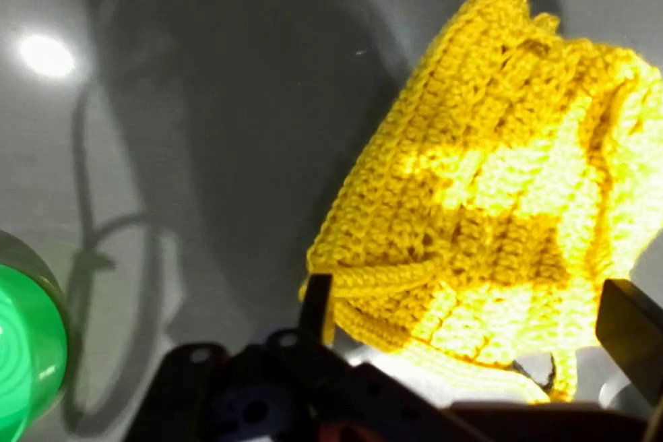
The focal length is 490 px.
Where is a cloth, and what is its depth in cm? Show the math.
Position in the image: (498, 169)
Edges: (417, 366), (590, 41)
Apparent size = √((590 − 417)² + (366 − 41)²) = 368 px
Actual size ≈ 17.3 cm
Distance = focal length × actual size / apparent size = 490 × 17.3 / 368 = 23.0 cm
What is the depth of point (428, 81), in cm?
23.8
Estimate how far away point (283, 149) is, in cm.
27.9
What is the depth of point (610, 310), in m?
0.154
